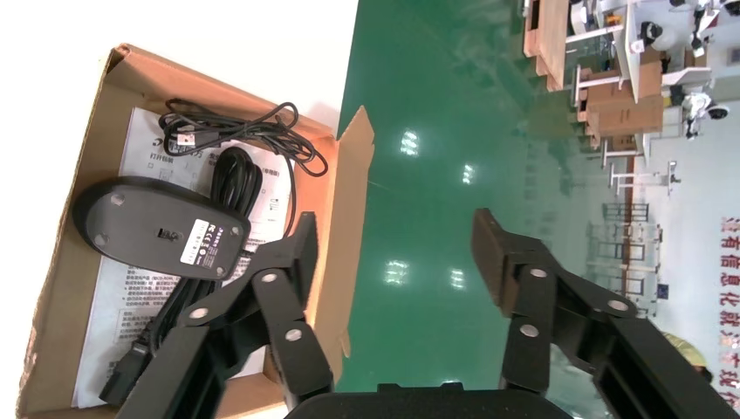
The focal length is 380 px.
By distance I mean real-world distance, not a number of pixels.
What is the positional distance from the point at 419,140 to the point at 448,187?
0.40 meters

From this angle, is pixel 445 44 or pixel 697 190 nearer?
pixel 445 44

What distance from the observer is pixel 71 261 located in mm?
241

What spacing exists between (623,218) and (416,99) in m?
4.51

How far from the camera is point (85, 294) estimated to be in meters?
0.25

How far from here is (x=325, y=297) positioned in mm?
378

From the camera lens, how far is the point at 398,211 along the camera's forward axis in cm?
186.7

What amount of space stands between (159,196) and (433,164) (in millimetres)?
1919

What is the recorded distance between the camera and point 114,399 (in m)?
0.26

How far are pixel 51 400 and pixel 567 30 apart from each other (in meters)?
4.78

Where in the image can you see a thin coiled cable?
[239,131]

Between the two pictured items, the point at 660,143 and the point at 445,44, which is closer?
the point at 445,44

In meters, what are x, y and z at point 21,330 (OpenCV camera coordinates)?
(-0.217, 0.072, 0.233)

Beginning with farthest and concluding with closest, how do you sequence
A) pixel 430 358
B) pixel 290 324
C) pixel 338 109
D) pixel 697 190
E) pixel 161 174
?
1. pixel 697 190
2. pixel 430 358
3. pixel 338 109
4. pixel 161 174
5. pixel 290 324

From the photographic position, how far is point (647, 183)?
16.172ft

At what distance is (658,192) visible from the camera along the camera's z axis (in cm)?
485.4

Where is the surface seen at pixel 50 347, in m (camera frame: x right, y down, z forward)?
(-0.202, 0.084, 0.237)

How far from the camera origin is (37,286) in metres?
0.24

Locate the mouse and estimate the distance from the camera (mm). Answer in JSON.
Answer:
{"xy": [161, 228], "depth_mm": 261}
